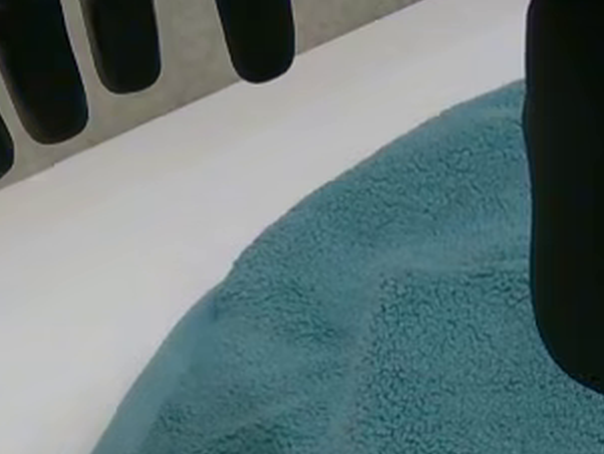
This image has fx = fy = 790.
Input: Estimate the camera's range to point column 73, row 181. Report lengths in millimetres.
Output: 669 mm
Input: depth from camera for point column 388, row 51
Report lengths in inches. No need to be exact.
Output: 27 in
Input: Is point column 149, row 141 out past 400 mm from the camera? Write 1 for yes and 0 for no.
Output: 1
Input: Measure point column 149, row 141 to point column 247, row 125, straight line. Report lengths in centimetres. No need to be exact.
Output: 10 cm
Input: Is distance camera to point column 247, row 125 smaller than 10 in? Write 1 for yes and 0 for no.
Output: 0
